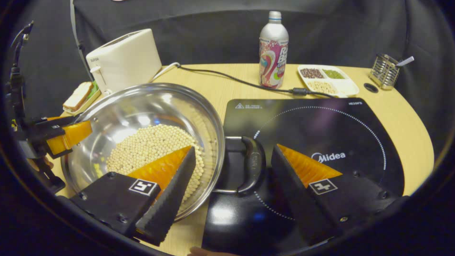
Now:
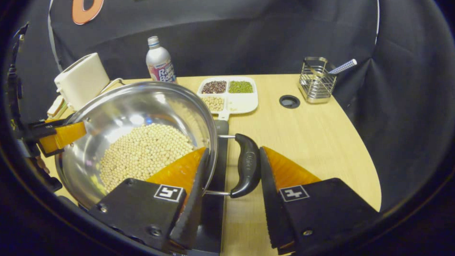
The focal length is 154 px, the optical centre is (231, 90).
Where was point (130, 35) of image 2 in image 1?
[191, 15]
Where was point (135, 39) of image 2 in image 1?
[195, 21]
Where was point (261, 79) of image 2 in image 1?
[341, 69]
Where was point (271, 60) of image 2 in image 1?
[334, 55]
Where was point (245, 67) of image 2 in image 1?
[314, 60]
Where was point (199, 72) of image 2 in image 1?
hidden
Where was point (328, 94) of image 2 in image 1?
[391, 83]
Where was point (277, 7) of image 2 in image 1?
[342, 9]
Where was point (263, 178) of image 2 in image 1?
on the gripper
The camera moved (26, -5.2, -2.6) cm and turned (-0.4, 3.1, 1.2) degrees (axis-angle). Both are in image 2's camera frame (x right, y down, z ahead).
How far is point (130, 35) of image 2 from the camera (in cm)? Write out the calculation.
Match in image 1: (191, 15)
Lens distortion: too large to triangulate
Depth ~ 53.0 cm
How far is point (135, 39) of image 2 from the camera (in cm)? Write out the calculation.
Match in image 1: (195, 21)
Lens distortion: too large to triangulate
Depth ~ 54.5 cm
